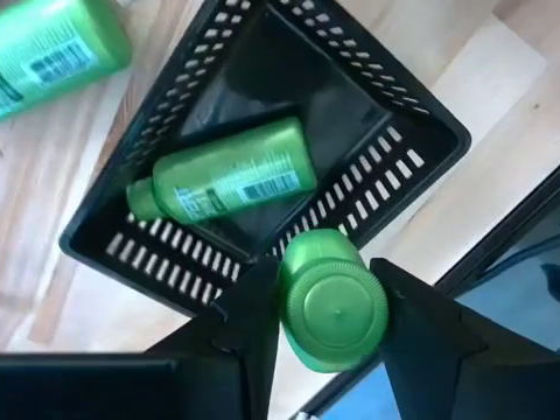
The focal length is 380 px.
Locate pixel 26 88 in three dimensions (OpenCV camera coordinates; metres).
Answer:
(-0.113, -0.054, 0.170)

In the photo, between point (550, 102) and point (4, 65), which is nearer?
point (4, 65)

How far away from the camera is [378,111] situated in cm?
19.5

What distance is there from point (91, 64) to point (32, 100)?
0.127 ft

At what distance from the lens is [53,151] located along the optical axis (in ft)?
0.683

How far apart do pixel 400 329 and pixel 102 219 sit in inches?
5.93

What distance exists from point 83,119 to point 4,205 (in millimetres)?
80

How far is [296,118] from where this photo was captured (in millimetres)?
187

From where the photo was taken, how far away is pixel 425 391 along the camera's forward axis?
0.068m

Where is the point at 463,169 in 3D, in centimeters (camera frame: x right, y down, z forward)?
(10.7, -2.3, 21.8)

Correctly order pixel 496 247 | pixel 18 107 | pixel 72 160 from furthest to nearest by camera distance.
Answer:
pixel 496 247 > pixel 72 160 > pixel 18 107

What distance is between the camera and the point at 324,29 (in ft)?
0.518

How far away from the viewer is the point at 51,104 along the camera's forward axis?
19.5 cm

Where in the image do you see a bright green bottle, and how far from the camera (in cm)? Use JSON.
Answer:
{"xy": [331, 306], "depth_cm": 8.0}

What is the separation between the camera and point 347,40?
148 millimetres

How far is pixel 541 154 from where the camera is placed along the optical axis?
21.3 cm

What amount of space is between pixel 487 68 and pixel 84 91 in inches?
8.04

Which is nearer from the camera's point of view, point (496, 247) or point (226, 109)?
point (226, 109)
